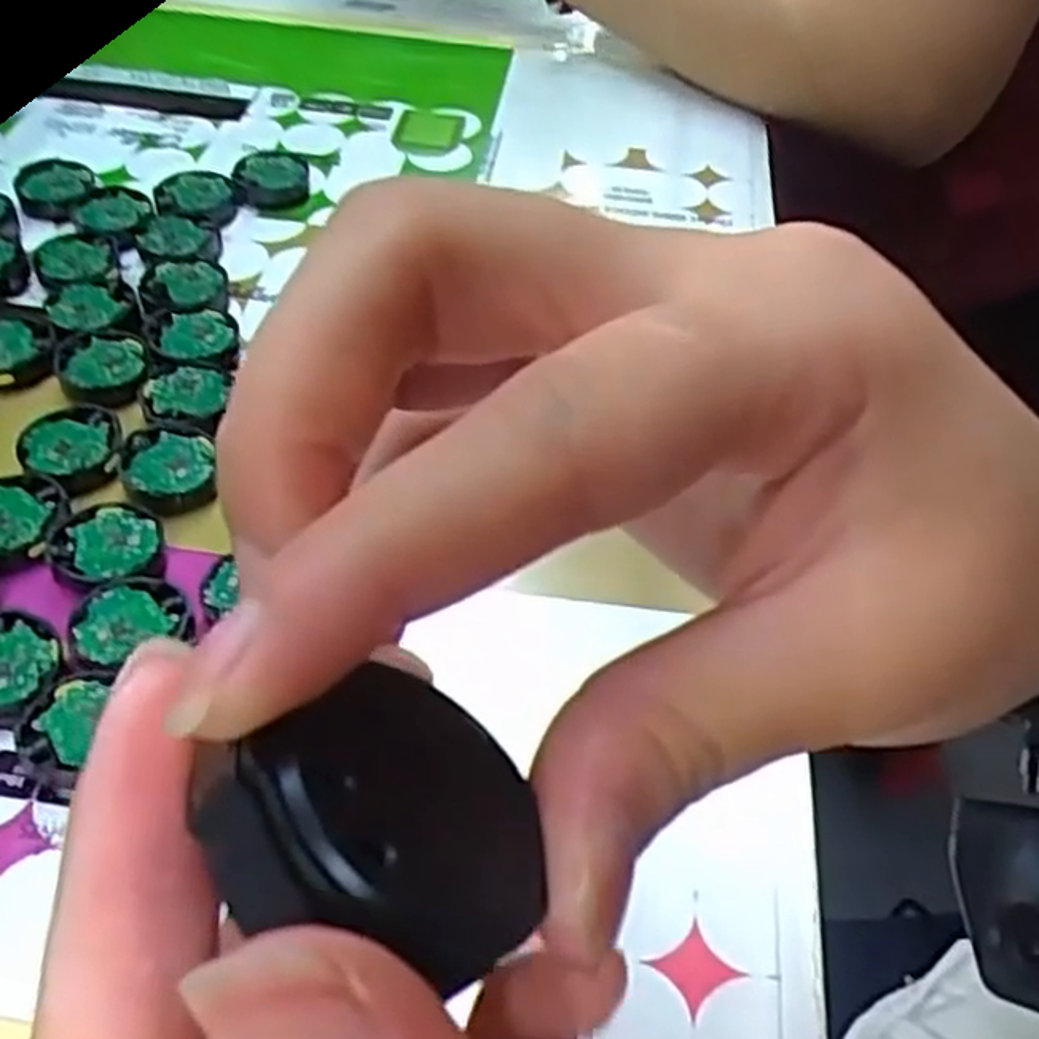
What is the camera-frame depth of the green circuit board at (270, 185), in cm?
45.2
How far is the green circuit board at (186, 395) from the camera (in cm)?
35.5
